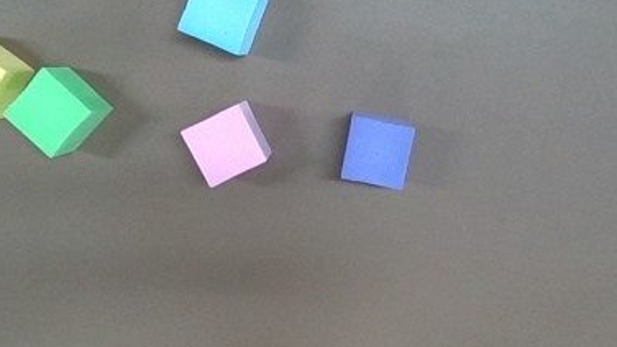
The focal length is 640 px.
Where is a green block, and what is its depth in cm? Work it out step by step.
Location: (59, 109)
Opposite edges: (28, 84), (86, 137)
Size in the image = √((86 − 28)² + (137 − 84)²) = 79 px
Actual size ≈ 7.0 cm
Distance = focal length × actual size ÷ size in the image = 640 × 7.0 ÷ 79 = 56.7 cm
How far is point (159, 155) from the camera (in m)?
0.659
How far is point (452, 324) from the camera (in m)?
0.694
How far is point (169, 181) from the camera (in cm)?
66.5
